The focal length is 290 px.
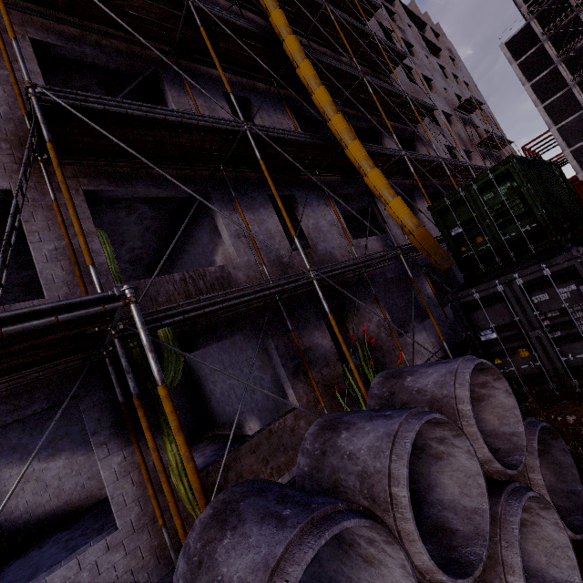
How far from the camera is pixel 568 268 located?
545cm

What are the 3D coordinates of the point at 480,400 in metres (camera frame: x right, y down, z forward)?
(2.40, 1.38, 3.70)

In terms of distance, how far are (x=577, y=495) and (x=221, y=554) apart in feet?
14.1

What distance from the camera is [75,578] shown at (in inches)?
164

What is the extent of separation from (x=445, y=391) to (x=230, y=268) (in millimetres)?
5714

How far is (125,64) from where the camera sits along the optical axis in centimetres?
796

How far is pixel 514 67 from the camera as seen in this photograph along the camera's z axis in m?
45.7

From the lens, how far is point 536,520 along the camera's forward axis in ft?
9.69

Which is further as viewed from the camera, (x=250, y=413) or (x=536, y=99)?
(x=536, y=99)

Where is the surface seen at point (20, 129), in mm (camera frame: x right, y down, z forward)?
(-5433, -3241, 5844)

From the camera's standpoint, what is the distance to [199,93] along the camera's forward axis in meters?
9.09

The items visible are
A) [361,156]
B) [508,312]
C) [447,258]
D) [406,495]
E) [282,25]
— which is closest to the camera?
[406,495]

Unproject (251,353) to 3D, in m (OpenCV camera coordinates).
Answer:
(-1.24, 1.95, 9.10)

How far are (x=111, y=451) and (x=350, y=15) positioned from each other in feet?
84.2

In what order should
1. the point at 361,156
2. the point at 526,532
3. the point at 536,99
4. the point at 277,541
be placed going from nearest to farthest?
1. the point at 277,541
2. the point at 526,532
3. the point at 361,156
4. the point at 536,99

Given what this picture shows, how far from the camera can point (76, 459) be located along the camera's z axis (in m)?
10.5

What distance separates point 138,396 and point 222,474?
294 cm

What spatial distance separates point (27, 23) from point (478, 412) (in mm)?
11847

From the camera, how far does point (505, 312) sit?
6.15m

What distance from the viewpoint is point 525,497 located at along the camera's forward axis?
2.60 meters

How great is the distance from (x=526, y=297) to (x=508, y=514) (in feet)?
15.8

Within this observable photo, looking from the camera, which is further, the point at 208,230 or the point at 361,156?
the point at 208,230

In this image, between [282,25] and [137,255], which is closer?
[282,25]
